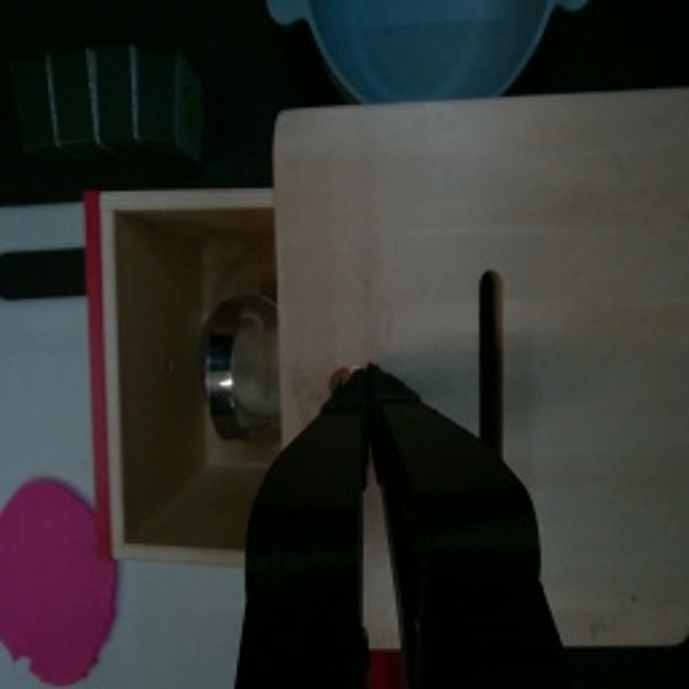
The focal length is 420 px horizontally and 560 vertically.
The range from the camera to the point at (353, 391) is 4.7 inches.
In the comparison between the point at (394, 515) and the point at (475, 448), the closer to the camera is the point at (475, 448).
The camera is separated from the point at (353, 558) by 2.8 inches.
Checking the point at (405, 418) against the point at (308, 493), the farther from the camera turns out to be the point at (405, 418).
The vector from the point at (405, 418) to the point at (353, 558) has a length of 1.5 inches.
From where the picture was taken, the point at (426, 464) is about 3.3 inches away.
